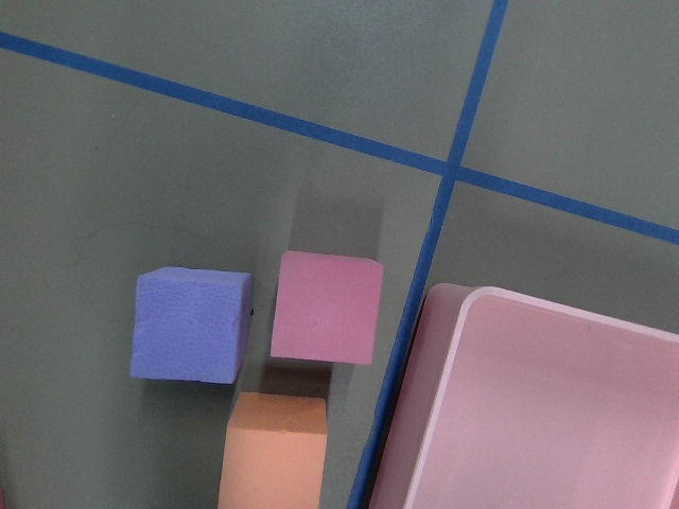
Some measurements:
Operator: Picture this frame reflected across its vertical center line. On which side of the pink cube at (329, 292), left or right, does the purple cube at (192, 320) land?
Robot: right
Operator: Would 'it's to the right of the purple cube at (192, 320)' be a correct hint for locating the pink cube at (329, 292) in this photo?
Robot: yes
